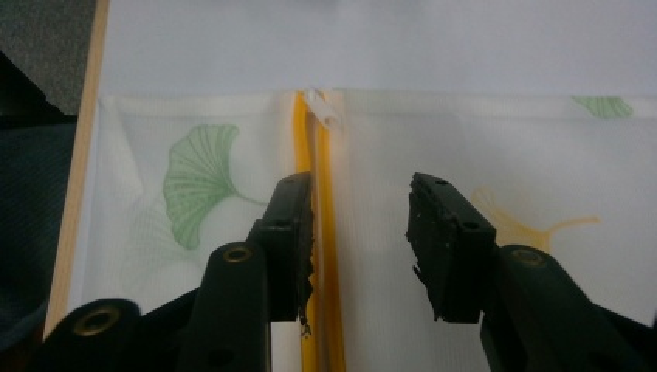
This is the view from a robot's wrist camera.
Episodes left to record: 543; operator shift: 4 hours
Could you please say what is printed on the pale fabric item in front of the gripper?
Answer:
Fan-shaped leaves
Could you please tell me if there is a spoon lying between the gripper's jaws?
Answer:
No, there isn't.
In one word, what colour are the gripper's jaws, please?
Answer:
Black
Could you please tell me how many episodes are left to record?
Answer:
543 episodes
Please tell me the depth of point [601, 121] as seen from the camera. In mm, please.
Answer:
Roughly 168 mm
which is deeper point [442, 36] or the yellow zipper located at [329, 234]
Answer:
Point [442, 36]
